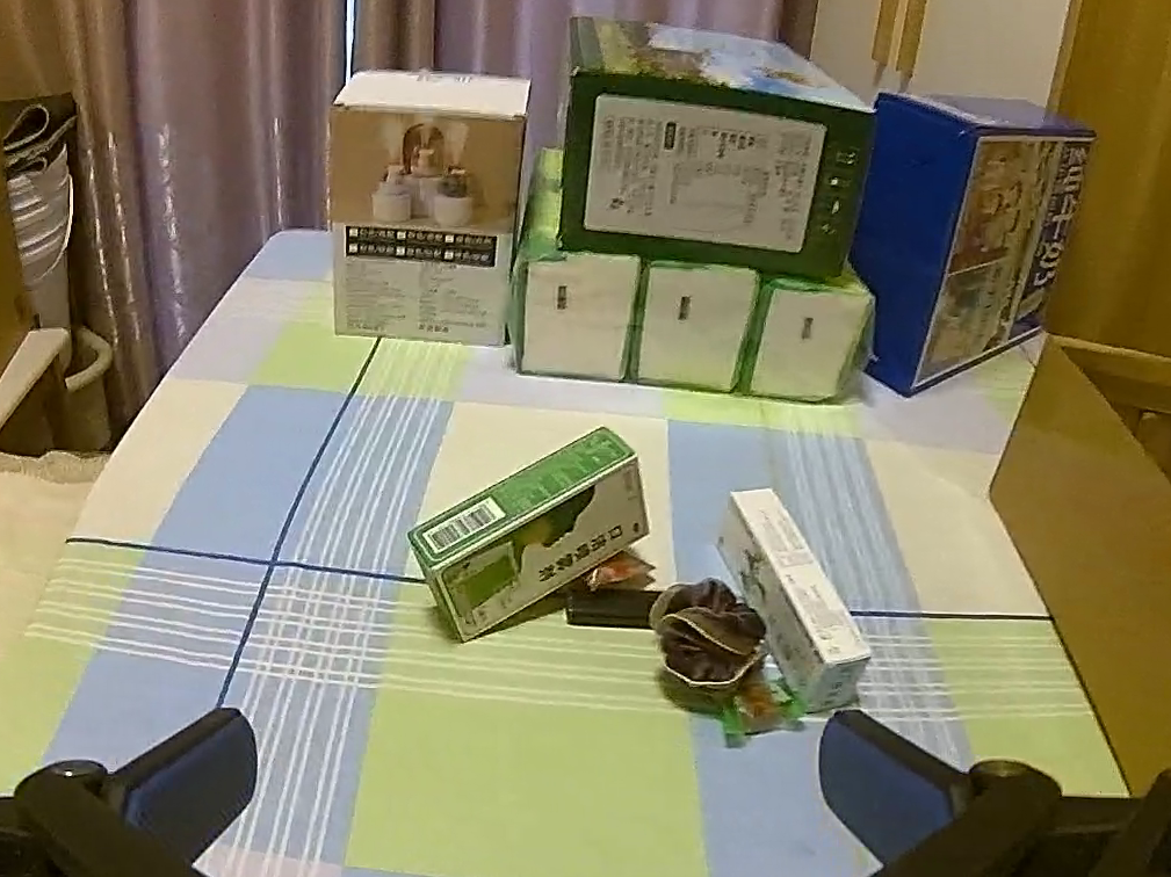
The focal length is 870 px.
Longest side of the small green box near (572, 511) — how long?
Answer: Approx. 4.6 in
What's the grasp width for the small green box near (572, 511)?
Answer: Approx. 2.5 in
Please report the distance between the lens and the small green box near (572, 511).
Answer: Approx. 16.3 in
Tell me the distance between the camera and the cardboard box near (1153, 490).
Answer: Approx. 14.4 in
